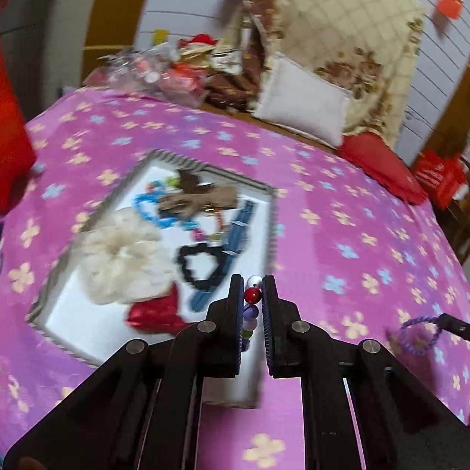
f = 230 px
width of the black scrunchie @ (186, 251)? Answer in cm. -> Approximately 5.6 cm
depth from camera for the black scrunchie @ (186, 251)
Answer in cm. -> Approximately 27.6 cm
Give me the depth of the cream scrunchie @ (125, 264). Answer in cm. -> Approximately 20.9 cm
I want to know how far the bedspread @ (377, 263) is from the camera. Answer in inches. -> Approximately 15.9 in
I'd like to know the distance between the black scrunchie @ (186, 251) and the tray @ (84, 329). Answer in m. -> Approximately 0.155 m
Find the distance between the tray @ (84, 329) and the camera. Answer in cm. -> Approximately 17.2 cm
